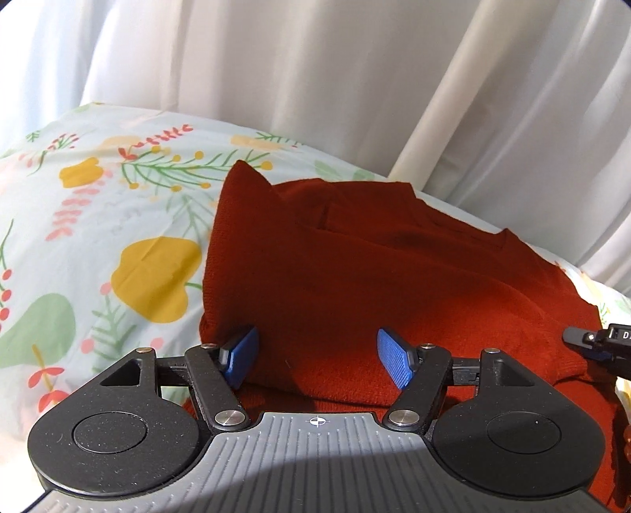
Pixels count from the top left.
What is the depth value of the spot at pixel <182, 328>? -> 17.4 cm
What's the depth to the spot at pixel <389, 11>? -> 25.9 cm
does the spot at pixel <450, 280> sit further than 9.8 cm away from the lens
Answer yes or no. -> Yes
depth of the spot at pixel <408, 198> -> 33.8 cm
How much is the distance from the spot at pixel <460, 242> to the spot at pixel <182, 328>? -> 27.2 cm
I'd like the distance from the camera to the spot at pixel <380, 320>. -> 18.8 cm
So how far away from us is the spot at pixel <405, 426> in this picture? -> 5.8 cm
